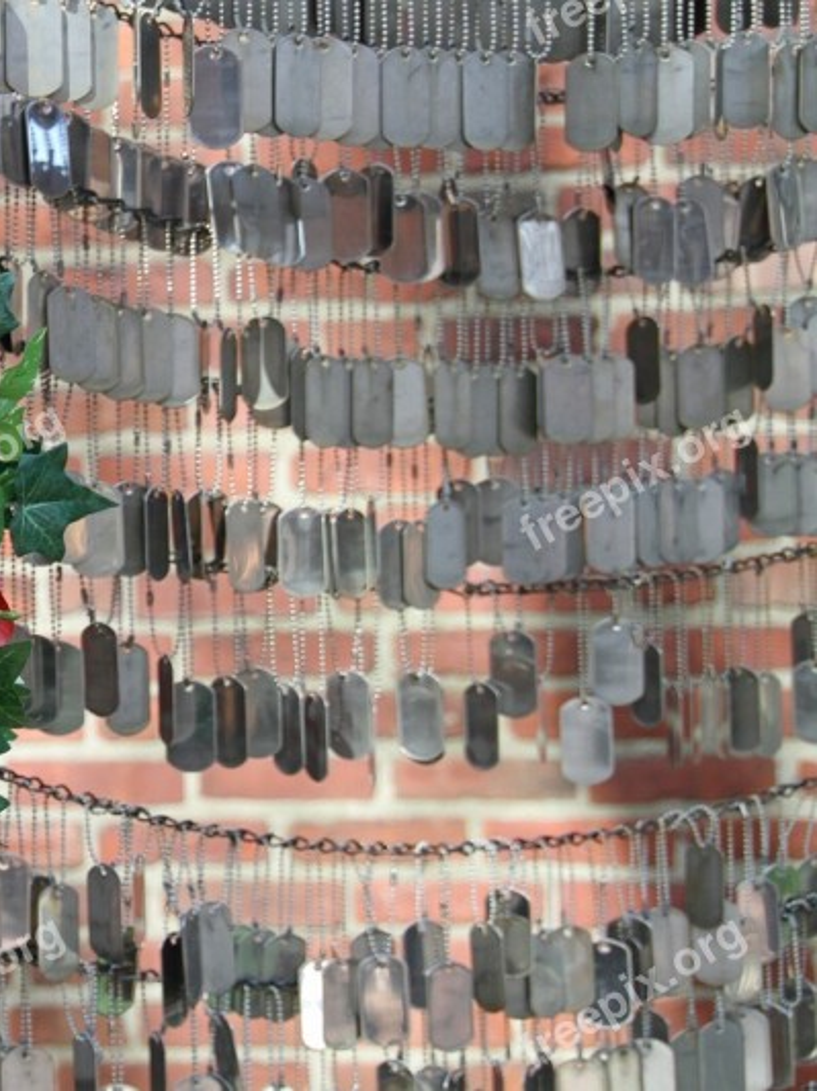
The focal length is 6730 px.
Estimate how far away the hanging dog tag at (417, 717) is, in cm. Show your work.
Endpoints: (418, 671), (423, 764)
True size ≈ 5.4 cm
Size in pixels = √((423 - 418)² + (764 - 671)²) = 93 px
Distance from the camera = focal length · true size / size in pixels = 6730 · 5.4 / 93 = 390.8 cm
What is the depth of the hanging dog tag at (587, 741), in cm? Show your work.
Endpoints: (587, 695), (587, 787)
True size ≈ 5.3 cm
Size in pixels = 787 - 695 = 92 px
Distance from the camera = focal length · true size / size in pixels = 6730 · 5.3 / 92 = 387.7 cm
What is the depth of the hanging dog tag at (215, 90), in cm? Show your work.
Endpoints: (215, 43), (216, 149)
True size ≈ 6.0 cm
Size in pixels = √((216 - 215)² + (149 - 43)²) = 106 px
Distance from the camera = focal length · true size / size in pixels = 6730 · 6.0 / 106 = 380.9 cm
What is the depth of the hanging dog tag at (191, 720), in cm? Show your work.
Endpoints: (190, 679), (189, 772)
True size ≈ 5.4 cm
Size in pixels = √((190 - 189)² + (772 - 679)²) = 93 px
Distance from the camera = focal length · true size / size in pixels = 6730 · 5.4 / 93 = 390.8 cm
